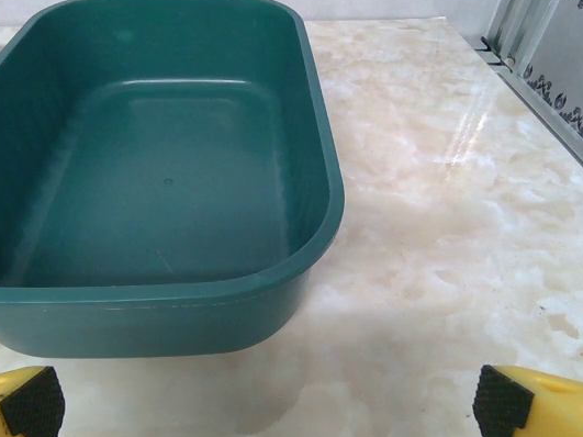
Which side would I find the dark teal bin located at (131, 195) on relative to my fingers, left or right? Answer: Left for the dark teal bin located at (131, 195).
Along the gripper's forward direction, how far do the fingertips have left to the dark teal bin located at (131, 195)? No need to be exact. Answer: Around 16 centimeters to go.
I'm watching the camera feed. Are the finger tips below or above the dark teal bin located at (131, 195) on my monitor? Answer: The finger tips appear below the dark teal bin located at (131, 195) in the frame.
